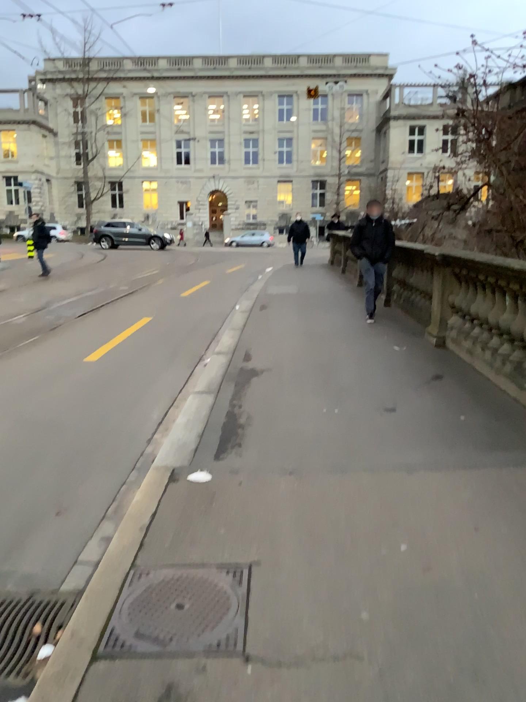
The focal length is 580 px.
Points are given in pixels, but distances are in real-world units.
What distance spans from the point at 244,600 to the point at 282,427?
197 cm

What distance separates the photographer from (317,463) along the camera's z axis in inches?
142

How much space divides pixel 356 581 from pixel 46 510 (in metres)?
1.83

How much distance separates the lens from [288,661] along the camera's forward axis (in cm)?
198

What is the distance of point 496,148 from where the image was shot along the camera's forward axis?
4.33 metres

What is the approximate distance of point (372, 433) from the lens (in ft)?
13.3

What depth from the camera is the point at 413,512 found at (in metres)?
2.96

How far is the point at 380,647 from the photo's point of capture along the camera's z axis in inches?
79.9

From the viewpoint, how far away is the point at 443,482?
3291mm

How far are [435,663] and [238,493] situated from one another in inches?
58.2

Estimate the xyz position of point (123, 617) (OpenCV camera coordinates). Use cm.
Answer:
(-53, 105, 222)

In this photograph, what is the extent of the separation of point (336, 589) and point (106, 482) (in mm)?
1775

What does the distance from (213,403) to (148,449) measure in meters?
0.83

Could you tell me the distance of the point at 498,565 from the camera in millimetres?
2498

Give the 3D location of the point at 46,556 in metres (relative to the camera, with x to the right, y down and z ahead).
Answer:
(-1.05, 1.04, 2.82)

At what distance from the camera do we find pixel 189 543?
2715mm

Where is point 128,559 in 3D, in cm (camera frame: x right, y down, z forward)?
(-59, 96, 258)
